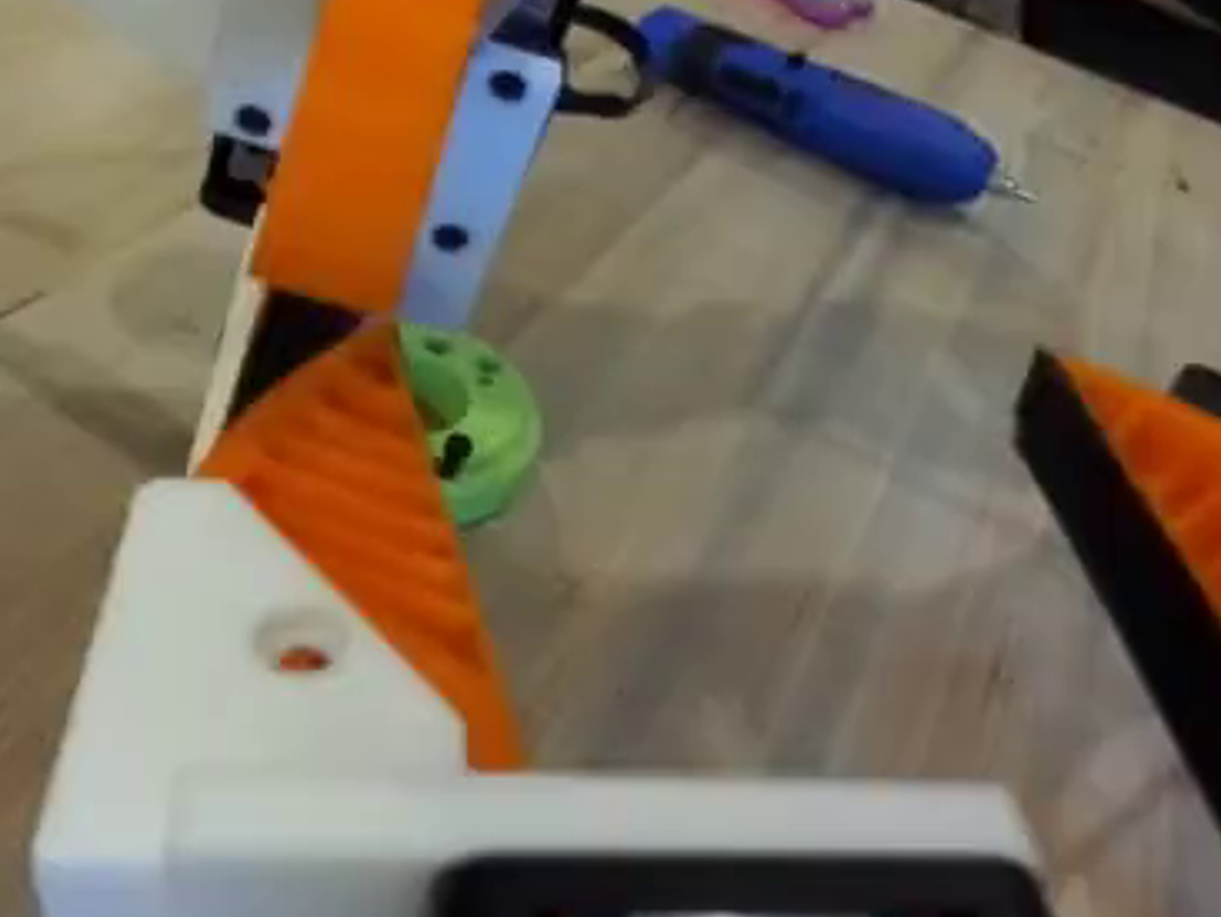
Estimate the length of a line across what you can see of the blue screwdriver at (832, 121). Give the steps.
Real size ≈ 4.3 cm
Endpoints: (819, 155), (850, 77)
Apparent size = √((850 - 819)² + (155 - 77)²) = 84 px
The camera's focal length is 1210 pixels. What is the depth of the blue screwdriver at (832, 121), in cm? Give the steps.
Depth = focal length · real size / apparent size = 1210 · 4.3 / 84 = 61.9 cm
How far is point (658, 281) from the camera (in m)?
0.525
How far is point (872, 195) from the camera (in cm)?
64.1
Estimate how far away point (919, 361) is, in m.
0.522
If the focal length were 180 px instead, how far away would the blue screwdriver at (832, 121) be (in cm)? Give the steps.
Depth = focal length · real size / apparent size = 180 · 4.3 / 84 = 9.2 cm
